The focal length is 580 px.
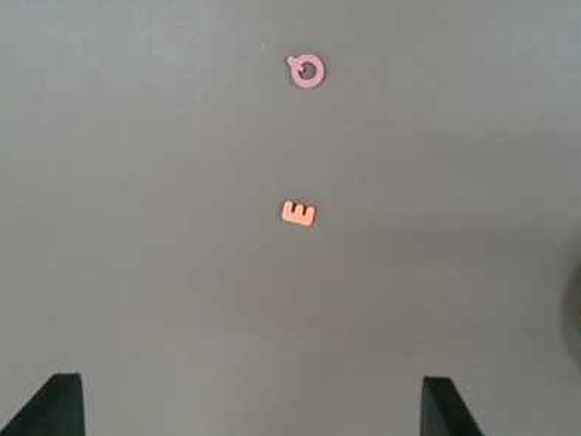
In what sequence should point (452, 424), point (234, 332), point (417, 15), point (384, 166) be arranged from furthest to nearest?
point (234, 332) → point (384, 166) → point (417, 15) → point (452, 424)

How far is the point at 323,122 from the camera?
582 mm

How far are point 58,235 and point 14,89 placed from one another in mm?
160

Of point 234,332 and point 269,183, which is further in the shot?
point 234,332

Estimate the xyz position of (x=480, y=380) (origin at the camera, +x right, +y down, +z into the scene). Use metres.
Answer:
(0.212, 0.180, 0.646)

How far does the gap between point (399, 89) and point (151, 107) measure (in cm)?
25.3

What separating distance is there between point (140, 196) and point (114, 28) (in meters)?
0.173

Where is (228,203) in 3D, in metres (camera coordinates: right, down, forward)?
(-0.065, -0.015, 0.607)

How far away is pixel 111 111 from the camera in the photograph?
0.588 metres

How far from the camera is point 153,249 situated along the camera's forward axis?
2.044 feet

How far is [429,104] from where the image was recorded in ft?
1.884

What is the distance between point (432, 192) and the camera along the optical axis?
1.956 ft

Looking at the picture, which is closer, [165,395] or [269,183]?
[269,183]

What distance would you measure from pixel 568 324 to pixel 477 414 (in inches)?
5.61

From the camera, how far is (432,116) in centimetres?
57.7

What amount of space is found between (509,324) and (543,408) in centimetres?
11.1

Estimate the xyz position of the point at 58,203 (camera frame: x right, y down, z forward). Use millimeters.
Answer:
(-249, -15, 615)

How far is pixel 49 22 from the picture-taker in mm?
568

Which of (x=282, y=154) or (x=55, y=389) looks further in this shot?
(x=282, y=154)

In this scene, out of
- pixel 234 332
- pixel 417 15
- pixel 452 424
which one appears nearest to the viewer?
pixel 452 424

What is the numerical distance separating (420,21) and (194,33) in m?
0.223

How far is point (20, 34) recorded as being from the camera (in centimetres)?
57.2

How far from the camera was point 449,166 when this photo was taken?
0.589 m
